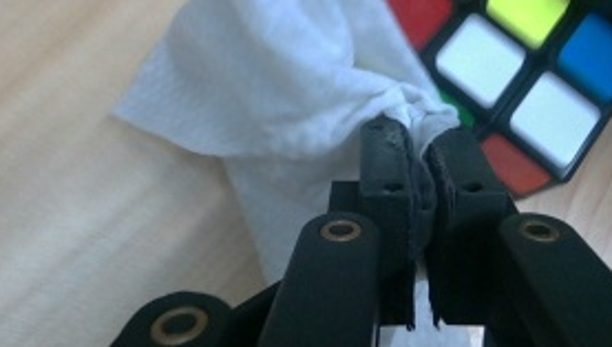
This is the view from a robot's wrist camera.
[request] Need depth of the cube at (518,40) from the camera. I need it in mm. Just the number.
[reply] 93
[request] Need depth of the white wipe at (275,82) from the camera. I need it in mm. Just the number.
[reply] 88
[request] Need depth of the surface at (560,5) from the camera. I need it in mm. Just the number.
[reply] 93
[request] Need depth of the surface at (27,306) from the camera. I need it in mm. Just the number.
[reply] 136
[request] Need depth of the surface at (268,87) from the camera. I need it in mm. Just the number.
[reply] 89
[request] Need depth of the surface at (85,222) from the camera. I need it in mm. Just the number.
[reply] 140
